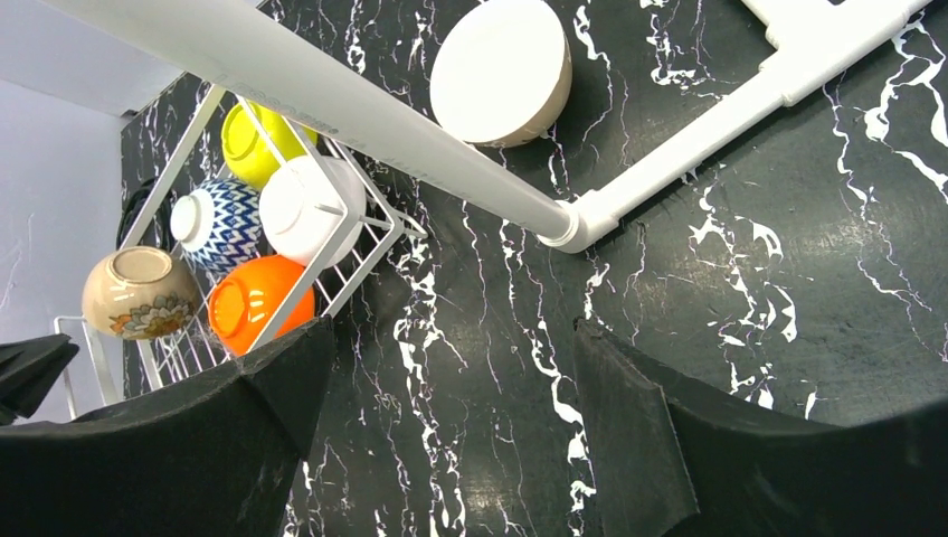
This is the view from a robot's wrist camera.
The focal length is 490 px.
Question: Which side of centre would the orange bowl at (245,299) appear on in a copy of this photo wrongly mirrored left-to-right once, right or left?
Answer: right

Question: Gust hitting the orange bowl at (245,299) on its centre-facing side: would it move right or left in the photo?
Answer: left

